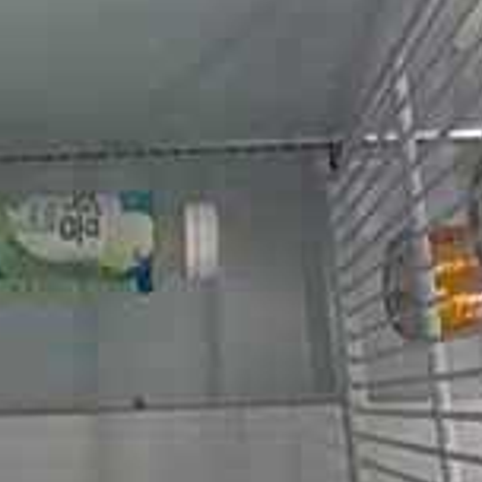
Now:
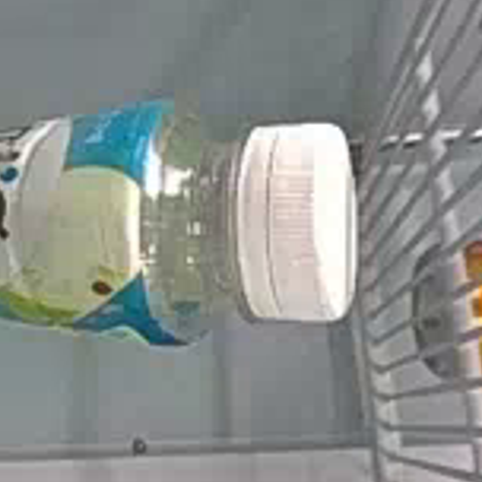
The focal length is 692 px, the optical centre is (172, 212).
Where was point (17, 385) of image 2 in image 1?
[31, 349]
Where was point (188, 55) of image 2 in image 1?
[202, 64]
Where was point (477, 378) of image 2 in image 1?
[436, 336]
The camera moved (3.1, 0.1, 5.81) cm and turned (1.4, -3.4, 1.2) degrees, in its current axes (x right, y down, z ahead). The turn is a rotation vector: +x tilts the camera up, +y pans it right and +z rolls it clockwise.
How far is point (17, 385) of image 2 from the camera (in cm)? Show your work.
Same point in image 1: (31, 349)
Lens distortion: small
With the camera's turn undone = (31, 349) rotated by (-1.4, 3.4, -1.2) degrees = (76, 368)
Disparity in x = 76 − 17 = 59 px
Pixels from centre = 76 − 172 = -96 px
Depth = (focal length × move right − pixels from centre × move ahead) ÷ disparity = (692 × 3.1 − (-96) × 5.81) ÷ 59 = (2145.2 − (-557.76)) ÷ 59 = 2702.96 ÷ 59 = 45.8 cm
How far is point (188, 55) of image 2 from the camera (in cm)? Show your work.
Same point in image 1: (202, 64)
Lens distortion: small
With the camera's turn undone = (202, 64) rotated by (-1.4, 3.4, -1.2) degrees = (240, 80)
Disparity in x = 240 − 188 = 52 px
Pixels from centre = 240 − 172 = 68 px
Depth = (focal length × move right − pixels from centre × move ahead) ÷ disparity = (692 × 3.1 − 68 × 5.81) ÷ 52 = (2145.2 − 395.08) ÷ 52 = 1750.12 ÷ 52 = 33.7 cm
